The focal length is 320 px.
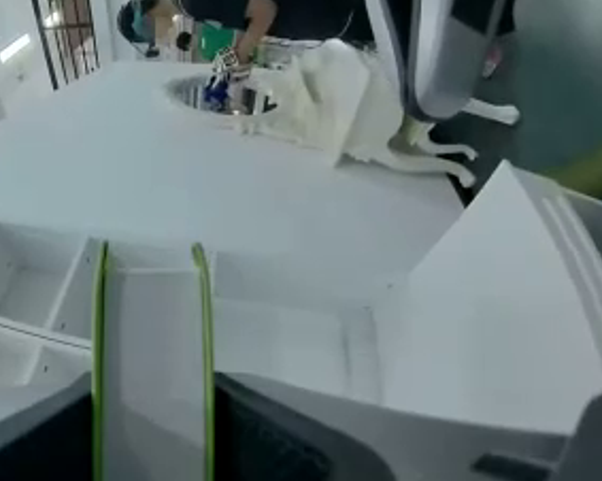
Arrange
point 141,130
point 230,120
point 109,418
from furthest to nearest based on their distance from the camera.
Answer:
1. point 230,120
2. point 141,130
3. point 109,418

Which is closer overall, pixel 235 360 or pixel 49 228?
pixel 49 228

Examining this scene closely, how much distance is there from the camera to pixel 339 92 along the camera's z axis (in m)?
1.422

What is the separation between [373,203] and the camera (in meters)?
1.410

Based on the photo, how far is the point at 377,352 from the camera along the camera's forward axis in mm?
982

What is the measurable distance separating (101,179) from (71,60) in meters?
4.317

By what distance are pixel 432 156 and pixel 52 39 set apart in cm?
506.5

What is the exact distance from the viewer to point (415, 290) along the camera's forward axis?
863 millimetres

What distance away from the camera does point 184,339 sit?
0.082 meters

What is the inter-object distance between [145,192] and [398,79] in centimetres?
113.2

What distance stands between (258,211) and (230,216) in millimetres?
108

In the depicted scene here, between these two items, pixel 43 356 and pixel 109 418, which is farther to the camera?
pixel 43 356

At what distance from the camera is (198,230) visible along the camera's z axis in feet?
3.464

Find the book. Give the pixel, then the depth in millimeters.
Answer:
(152, 333), 79 millimeters

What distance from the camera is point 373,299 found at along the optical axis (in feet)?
3.262

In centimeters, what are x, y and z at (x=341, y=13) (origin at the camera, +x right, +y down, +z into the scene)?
(23.0, -88.6, 120.0)

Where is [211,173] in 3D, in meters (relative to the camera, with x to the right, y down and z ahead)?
(-0.348, -0.274, 1.263)

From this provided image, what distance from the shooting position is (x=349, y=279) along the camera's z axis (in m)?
0.905
